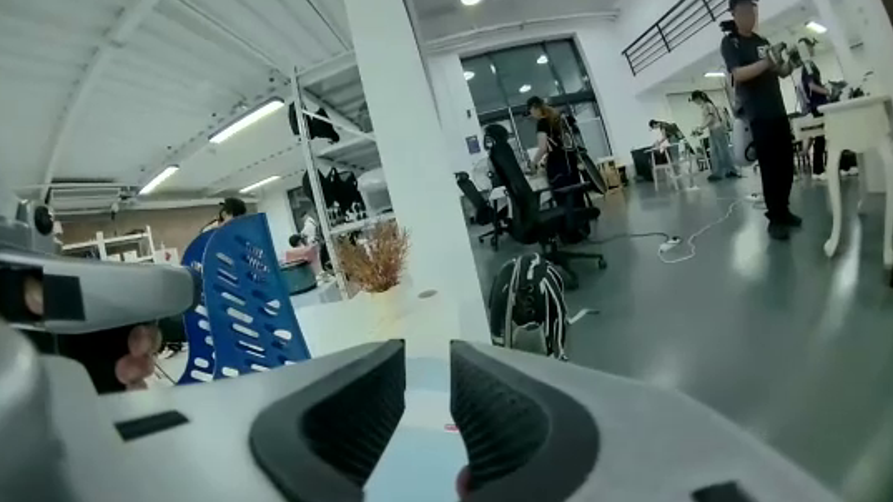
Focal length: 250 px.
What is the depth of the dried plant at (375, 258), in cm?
62.9
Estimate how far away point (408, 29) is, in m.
0.896
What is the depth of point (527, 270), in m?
0.926
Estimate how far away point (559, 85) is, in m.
5.478
